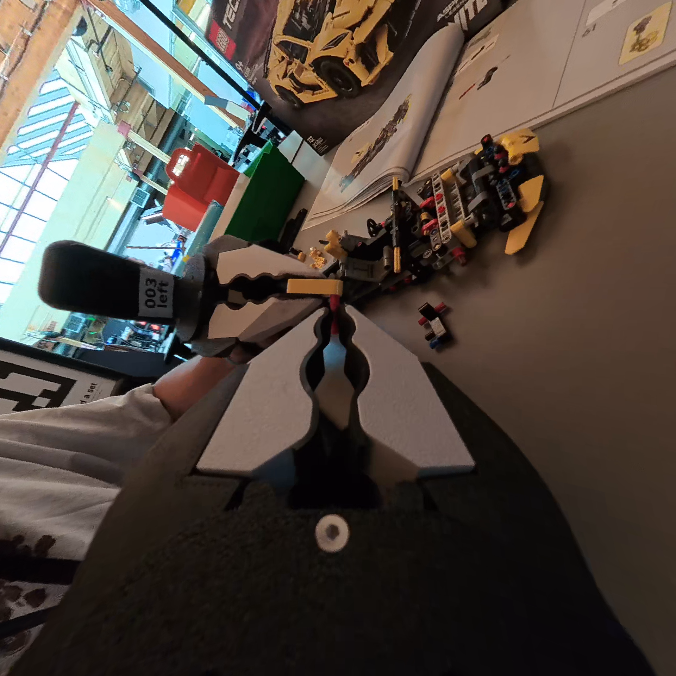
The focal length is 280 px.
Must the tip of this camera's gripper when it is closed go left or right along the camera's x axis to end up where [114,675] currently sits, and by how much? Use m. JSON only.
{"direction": "left", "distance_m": 0.028}

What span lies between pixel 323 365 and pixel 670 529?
0.136 meters

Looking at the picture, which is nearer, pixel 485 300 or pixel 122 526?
pixel 122 526

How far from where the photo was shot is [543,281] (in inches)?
6.51

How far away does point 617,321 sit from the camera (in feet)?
0.436

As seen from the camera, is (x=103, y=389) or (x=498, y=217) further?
(x=103, y=389)

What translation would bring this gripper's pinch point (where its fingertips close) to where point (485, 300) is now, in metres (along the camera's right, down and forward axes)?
(0.099, -0.010, 0.037)

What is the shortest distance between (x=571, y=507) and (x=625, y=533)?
1.7 centimetres

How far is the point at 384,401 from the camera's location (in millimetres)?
81

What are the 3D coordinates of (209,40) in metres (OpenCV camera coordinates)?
(-0.214, -0.495, 0.471)

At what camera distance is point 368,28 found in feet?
1.197

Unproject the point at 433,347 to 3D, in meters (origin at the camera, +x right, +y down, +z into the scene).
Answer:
(0.067, 0.007, 0.200)

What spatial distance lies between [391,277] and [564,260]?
0.412 ft

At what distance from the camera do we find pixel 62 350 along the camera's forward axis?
15.790ft

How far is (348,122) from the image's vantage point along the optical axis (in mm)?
507

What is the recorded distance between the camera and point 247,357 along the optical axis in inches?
8.68

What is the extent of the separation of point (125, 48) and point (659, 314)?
25.295ft

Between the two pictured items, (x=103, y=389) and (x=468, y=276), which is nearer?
(x=468, y=276)

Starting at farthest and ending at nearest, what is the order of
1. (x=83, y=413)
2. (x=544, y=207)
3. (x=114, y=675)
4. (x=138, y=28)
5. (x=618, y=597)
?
(x=138, y=28), (x=83, y=413), (x=544, y=207), (x=618, y=597), (x=114, y=675)

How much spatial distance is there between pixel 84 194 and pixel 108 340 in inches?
102.83

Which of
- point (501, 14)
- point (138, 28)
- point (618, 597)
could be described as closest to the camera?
point (618, 597)

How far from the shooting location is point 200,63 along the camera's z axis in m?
4.445

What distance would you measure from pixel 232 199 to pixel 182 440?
2.638 feet

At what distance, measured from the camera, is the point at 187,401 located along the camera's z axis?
0.403 meters

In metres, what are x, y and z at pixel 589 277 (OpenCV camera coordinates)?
(0.132, -0.032, 0.149)

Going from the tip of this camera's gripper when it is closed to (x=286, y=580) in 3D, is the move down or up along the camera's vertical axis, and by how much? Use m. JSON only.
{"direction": "down", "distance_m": 0.053}

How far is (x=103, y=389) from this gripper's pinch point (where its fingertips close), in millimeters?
709
